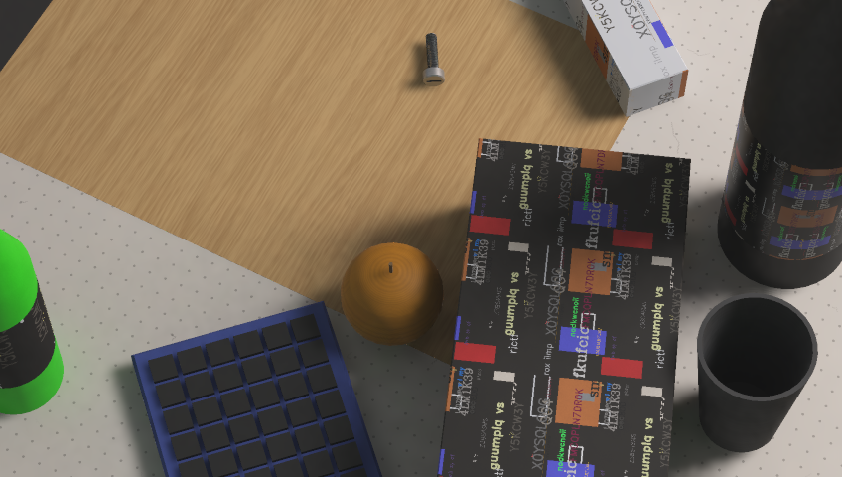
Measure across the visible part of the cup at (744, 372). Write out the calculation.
Physical size: about 6.8 cm
Endpoints: (698, 372), (812, 372)
Size in pixels = 812 - 698 = 114 px
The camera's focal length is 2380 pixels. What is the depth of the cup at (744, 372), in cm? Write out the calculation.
Depth = focal length * physical size / size in pixels = 2380 * 6.8 / 114 = 142.0 cm
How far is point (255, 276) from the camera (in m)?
1.577
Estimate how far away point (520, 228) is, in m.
1.497
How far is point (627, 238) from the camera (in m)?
1.493
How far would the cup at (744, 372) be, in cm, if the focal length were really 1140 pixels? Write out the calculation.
Depth = focal length * physical size / size in pixels = 1140 * 6.8 / 114 = 68.0 cm
